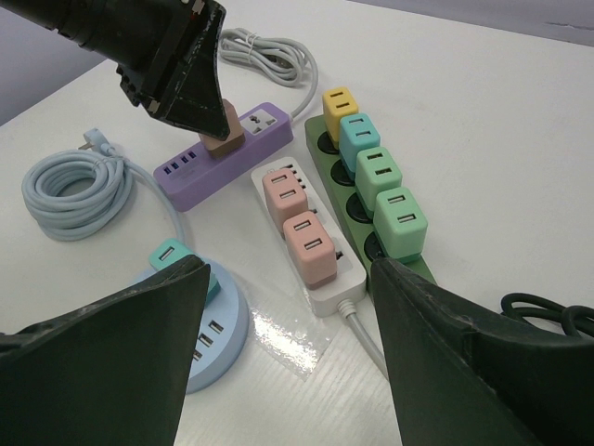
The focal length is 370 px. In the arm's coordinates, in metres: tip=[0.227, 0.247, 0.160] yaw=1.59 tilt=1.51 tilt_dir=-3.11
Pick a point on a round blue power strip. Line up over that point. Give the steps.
Round blue power strip: pixel (225, 316)
Going straight down, the gripper lands at: (321, 367)
Error right in the picture ≈ -0.068 m
Error up in the picture ≈ 0.032 m
Picture right, in the arm's axes = (cos(yaw), sin(yaw)) = (cos(1.59), sin(1.59)) = (-0.019, 1.000)
Picture up, in the arm's axes = (-sin(yaw), cos(yaw)) = (-1.000, -0.019)
Move = error right * picture right + error up * picture up = -0.068 * (-0.019, 1.000) + 0.032 * (-1.000, -0.019) = (-0.031, -0.069) m
Goal = tip + move = (0.227, 0.247) + (-0.031, -0.069) = (0.196, 0.178) m
Length of the move = sqrt((-0.031)^2 + (-0.069)^2) = 0.076 m
Lined up to begin with (within 0.02 m)? 0.076 >= 0.02, so no
